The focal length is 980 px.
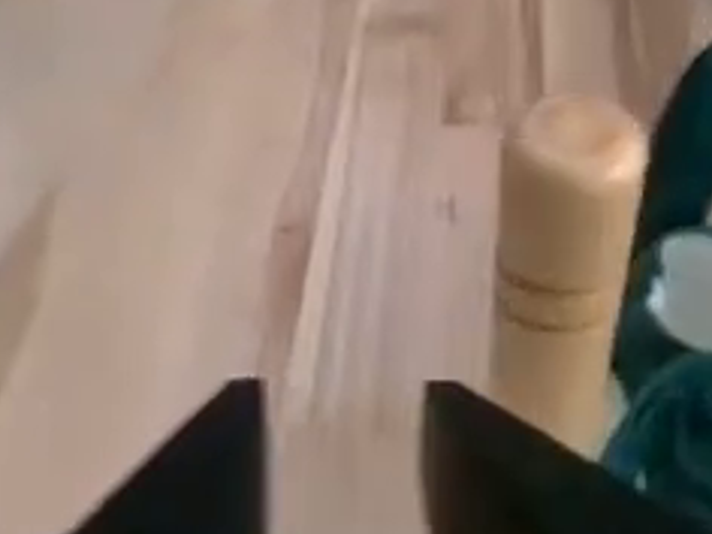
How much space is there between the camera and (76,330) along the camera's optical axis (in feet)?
1.111

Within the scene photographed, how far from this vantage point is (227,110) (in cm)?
41.9

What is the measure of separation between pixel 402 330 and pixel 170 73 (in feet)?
0.557

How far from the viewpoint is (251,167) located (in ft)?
1.299

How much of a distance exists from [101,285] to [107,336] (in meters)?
0.023

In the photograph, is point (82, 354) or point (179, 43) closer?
point (82, 354)

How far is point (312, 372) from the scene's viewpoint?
334mm

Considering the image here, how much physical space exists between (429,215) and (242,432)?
11.77 inches

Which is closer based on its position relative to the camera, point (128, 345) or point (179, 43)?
point (128, 345)

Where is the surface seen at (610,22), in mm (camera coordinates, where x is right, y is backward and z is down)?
(119, -472, -116)

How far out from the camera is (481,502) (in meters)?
0.085

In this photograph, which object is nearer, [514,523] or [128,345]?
[514,523]

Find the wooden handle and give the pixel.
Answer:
[565,263]

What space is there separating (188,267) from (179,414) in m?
0.064

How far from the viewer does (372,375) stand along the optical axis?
334 mm

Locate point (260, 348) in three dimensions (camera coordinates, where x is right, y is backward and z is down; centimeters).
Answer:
(-3.4, -33.9, 2.8)

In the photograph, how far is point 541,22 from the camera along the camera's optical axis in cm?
46.9

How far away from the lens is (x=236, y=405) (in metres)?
0.096
